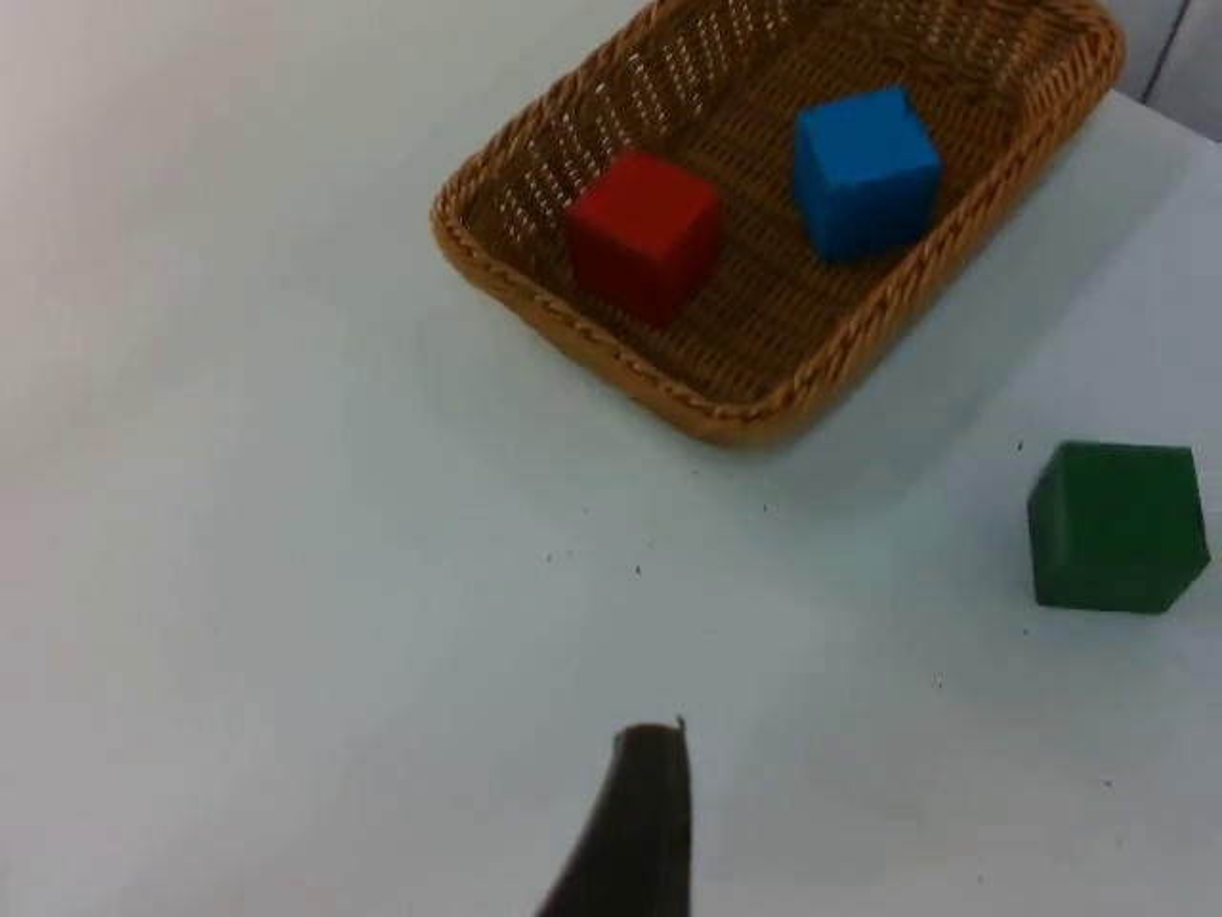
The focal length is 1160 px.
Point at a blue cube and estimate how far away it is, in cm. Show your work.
Pixel: (867, 167)
Edge pixels: (844, 98), (887, 249)
Size in pixels = sqrt((887 - 844)**2 + (249 - 98)**2) = 157 px
Real size ~ 6.9 cm
Depth = focal length * real size / size in pixels = 1160 * 6.9 / 157 = 51.0 cm
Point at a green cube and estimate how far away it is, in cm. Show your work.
Pixel: (1114, 511)
Edge pixels: (1030, 523), (1204, 533)
Size in pixels = sqrt((1204 - 1030)**2 + (533 - 523)**2) = 174 px
Real size ~ 6.4 cm
Depth = focal length * real size / size in pixels = 1160 * 6.4 / 174 = 42.7 cm
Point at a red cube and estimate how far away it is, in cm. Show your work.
Pixel: (646, 220)
Edge pixels: (576, 201), (712, 270)
Size in pixels = sqrt((712 - 576)**2 + (270 - 201)**2) = 153 px
Real size ~ 7.2 cm
Depth = focal length * real size / size in pixels = 1160 * 7.2 / 153 = 54.6 cm
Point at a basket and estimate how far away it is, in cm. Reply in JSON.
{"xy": [701, 85], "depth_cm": 58.9}
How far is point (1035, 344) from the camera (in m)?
0.531
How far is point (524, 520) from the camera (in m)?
0.503
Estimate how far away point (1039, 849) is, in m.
0.425
